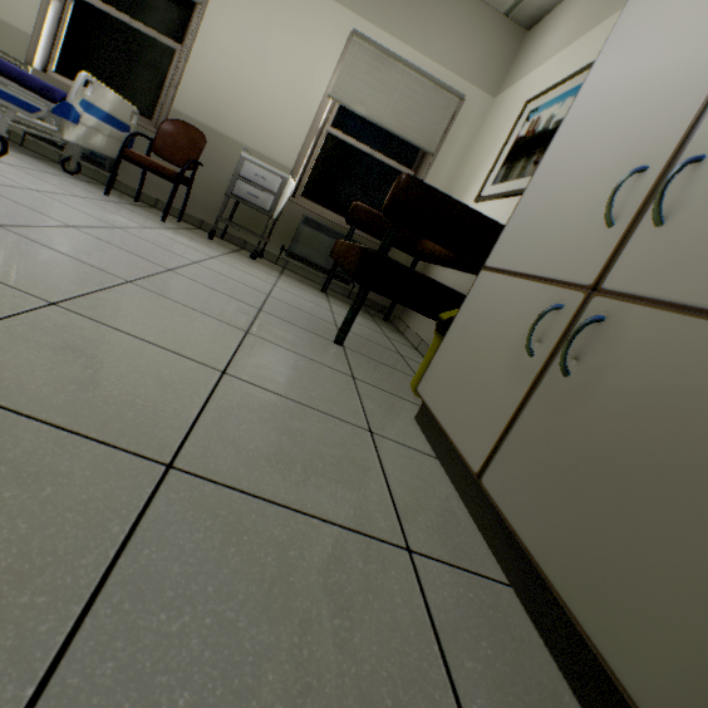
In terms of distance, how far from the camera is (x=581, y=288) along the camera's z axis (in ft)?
3.19

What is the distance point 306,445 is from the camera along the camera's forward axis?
1.04 metres

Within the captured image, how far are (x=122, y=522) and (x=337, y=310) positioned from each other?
9.44 feet

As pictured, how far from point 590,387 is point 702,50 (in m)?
0.82

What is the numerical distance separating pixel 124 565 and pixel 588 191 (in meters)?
1.30

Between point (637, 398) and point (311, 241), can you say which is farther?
point (311, 241)

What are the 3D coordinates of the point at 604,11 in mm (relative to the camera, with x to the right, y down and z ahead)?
(1722, -2366, 2733)

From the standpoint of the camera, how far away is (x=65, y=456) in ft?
2.08

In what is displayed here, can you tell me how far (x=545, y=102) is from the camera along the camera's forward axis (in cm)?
301

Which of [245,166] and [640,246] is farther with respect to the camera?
[245,166]

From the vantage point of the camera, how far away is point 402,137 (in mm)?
4201

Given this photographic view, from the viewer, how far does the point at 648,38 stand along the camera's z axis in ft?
3.65

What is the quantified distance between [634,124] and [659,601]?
1065 mm

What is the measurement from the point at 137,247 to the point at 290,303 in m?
0.98

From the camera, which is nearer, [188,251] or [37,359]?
[37,359]

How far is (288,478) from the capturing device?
87cm

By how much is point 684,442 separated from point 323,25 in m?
4.77

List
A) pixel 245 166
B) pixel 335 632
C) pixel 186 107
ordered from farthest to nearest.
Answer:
1. pixel 186 107
2. pixel 245 166
3. pixel 335 632

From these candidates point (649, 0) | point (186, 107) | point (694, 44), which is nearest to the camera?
point (694, 44)

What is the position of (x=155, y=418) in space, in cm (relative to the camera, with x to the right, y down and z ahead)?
(-42, 13, 83)

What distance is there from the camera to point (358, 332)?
9.54 ft

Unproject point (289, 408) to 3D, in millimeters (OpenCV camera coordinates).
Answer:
(-194, 159, 1187)

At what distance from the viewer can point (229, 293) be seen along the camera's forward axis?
2.17 m
